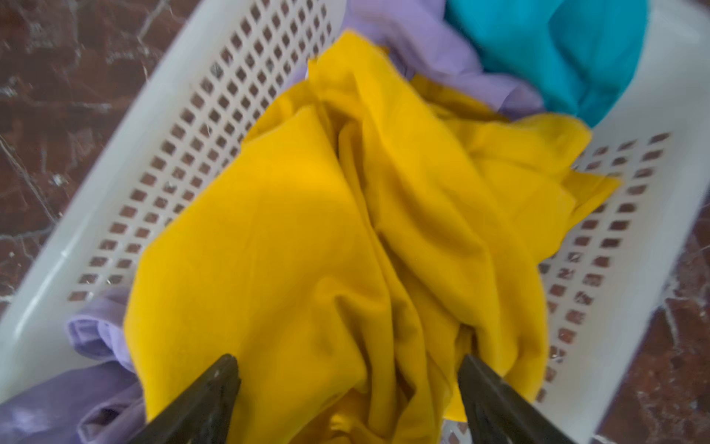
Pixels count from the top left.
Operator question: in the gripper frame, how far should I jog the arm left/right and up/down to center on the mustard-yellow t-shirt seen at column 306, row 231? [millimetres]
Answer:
Move the gripper 16 millimetres left and 34 millimetres up.
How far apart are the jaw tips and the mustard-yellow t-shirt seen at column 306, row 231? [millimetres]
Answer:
approx 53 millimetres
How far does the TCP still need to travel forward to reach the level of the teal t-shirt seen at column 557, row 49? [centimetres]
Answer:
9.9 centimetres more.
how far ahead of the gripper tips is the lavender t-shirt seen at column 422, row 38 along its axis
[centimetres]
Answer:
It's 11.8 centimetres.
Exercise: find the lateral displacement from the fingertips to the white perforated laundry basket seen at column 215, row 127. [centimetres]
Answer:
8.4 centimetres left or so.
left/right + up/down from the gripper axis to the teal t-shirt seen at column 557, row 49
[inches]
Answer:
To center the teal t-shirt seen at column 557, row 49 on the tool axis, the gripper moves 4.6 inches right and 4.2 inches up.
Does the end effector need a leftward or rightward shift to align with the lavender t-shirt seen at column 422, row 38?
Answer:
Confirmed: right.
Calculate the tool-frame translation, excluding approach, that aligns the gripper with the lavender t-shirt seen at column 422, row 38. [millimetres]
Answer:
In the gripper frame, pointing the fingers straight at the lavender t-shirt seen at column 422, row 38 calls for a shift of 48 millimetres right and 113 millimetres up.
